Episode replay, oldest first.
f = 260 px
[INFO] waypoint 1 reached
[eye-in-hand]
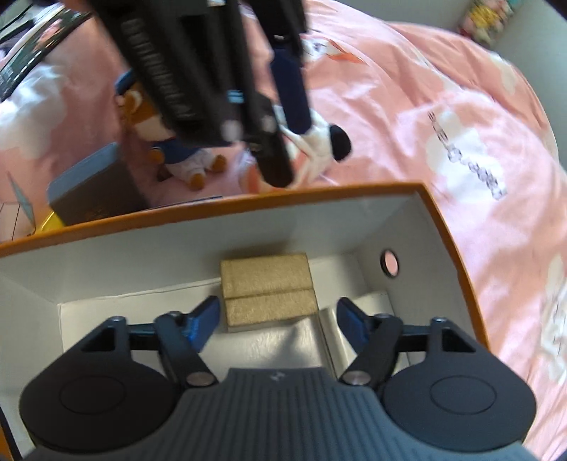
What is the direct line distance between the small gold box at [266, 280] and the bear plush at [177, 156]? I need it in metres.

~0.144 meters

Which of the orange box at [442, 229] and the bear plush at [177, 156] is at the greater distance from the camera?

the bear plush

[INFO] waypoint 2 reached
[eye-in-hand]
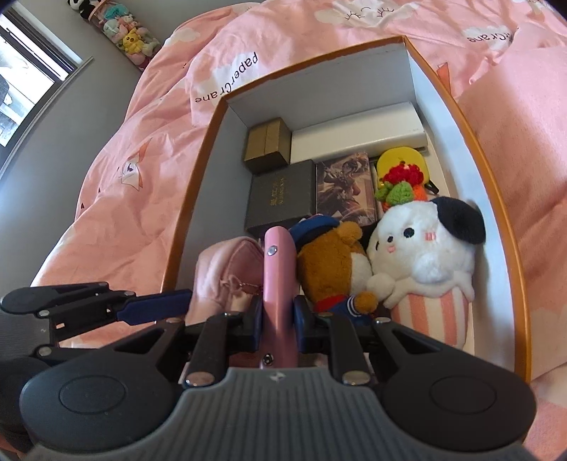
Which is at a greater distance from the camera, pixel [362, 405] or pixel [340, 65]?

pixel [340, 65]

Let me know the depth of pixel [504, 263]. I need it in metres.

~0.100 meters

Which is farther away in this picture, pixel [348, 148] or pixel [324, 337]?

pixel [348, 148]

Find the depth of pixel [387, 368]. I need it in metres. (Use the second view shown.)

~0.063 meters

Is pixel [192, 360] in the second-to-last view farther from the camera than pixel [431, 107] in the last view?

nope

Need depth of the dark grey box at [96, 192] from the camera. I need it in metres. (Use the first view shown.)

~0.178 meters

